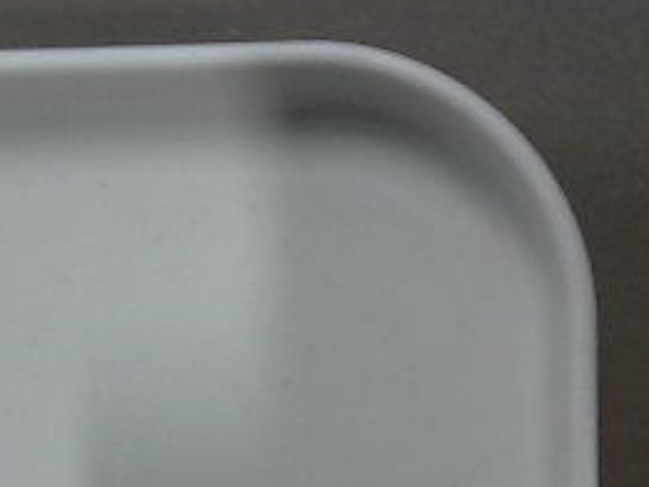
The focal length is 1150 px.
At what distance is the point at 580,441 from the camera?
5.90 inches

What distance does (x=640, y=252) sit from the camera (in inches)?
5.84

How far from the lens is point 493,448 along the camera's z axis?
0.505 feet

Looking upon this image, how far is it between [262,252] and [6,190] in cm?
3.6

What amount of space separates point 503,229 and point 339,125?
2.6 centimetres

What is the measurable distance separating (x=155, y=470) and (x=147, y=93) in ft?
0.168

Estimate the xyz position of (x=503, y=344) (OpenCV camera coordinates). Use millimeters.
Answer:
(24, 14, 153)

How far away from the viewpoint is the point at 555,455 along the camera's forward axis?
151 mm

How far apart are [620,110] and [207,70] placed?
0.054m

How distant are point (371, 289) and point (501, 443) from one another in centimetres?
2.7

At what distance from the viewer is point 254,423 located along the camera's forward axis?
0.522ft

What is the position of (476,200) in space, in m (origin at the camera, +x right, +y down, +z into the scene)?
(0.020, -0.006, 0.154)

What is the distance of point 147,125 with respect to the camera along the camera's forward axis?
0.161 meters

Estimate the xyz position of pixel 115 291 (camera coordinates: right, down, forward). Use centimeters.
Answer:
(-2.8, 0.7, 16.2)

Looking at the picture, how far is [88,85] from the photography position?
0.158m

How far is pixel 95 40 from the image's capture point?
0.529 feet

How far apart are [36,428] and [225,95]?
0.173 feet

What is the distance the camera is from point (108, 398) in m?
0.162
